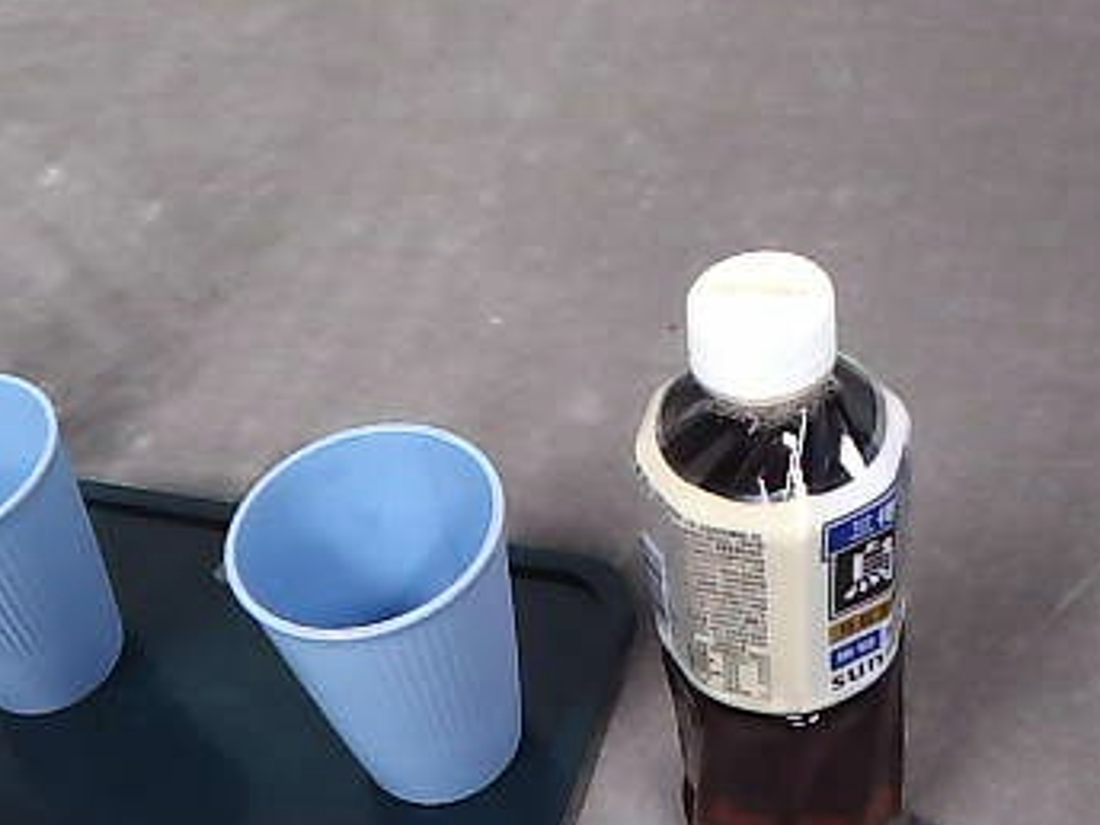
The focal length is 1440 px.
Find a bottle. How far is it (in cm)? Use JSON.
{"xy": [775, 446], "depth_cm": 30.7}
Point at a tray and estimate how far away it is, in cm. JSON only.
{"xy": [193, 785], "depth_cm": 49.6}
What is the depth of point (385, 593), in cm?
47.9
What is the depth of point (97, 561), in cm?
52.0
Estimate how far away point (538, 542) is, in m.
0.541
